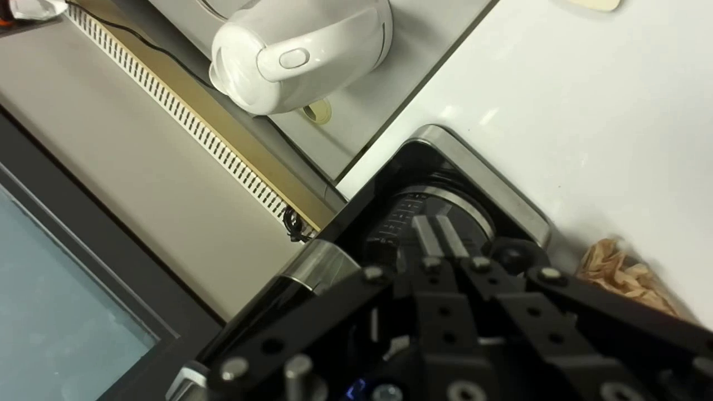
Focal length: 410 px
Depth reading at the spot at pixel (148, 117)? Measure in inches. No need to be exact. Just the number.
30
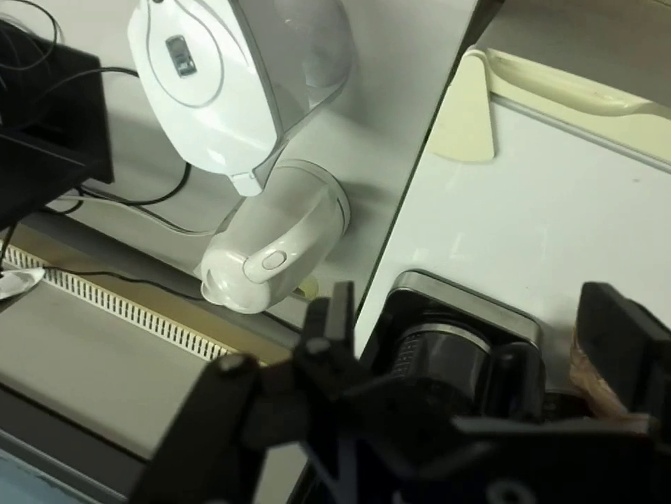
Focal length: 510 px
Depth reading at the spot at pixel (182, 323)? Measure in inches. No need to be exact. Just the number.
38
